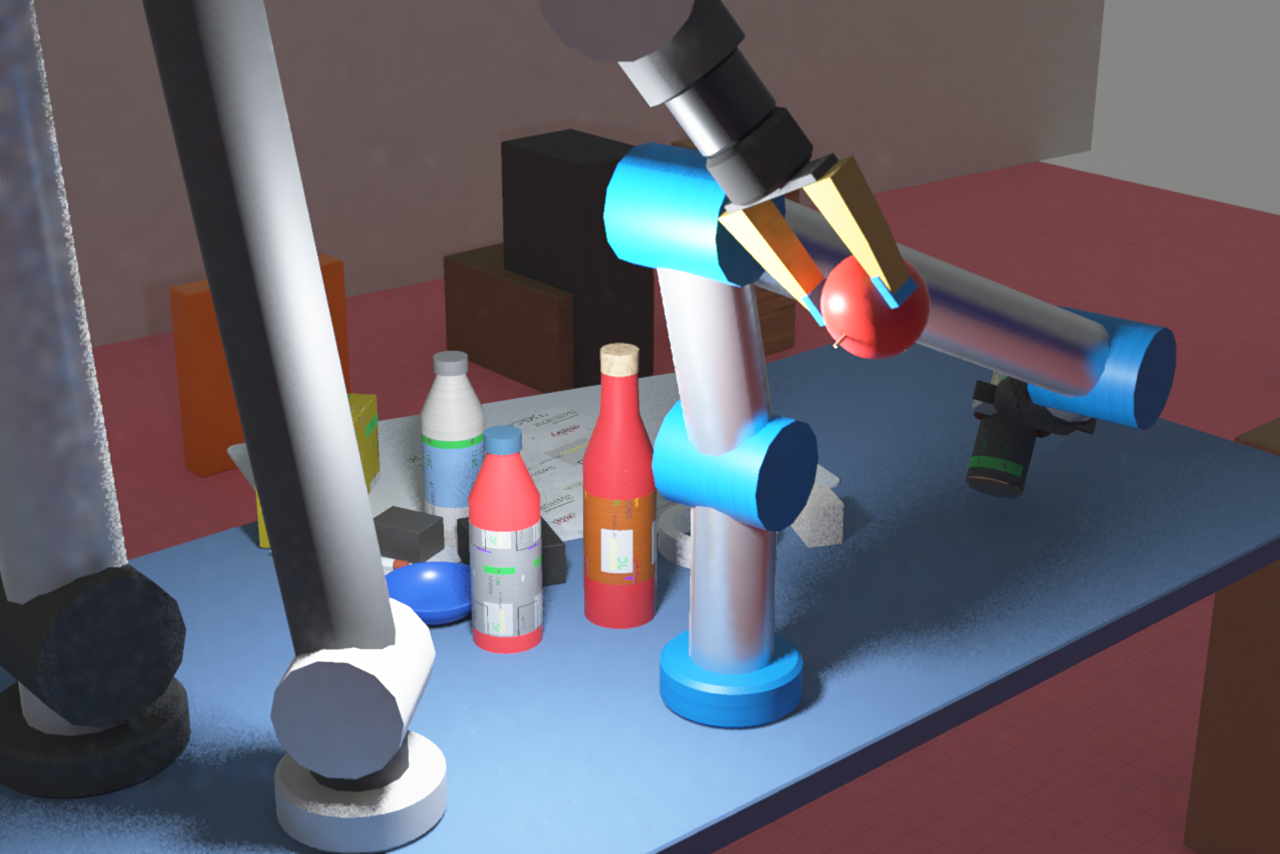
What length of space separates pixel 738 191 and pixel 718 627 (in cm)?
41.7

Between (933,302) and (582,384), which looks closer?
(933,302)

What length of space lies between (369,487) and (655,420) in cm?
33.3

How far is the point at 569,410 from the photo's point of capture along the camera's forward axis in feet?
6.559

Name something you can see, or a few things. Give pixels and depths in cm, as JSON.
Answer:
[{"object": "bottle", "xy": [505, 548], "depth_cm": 147.2}]

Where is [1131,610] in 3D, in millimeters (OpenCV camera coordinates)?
(411, 153, 1582)

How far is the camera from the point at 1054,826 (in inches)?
112.76

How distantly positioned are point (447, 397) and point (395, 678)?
0.462 m

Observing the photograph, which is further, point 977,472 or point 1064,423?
point 977,472

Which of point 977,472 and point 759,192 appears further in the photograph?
point 977,472

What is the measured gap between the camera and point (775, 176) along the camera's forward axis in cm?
107.5

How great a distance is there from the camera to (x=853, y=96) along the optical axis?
6.202 metres

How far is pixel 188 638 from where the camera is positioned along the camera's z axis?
5.016 ft

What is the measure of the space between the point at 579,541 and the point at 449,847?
1.592ft

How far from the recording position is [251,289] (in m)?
1.132

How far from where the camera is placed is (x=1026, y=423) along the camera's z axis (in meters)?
1.660

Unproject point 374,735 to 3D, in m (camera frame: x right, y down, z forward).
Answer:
(-0.171, 0.199, 1.220)

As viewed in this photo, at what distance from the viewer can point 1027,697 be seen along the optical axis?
10.587 ft
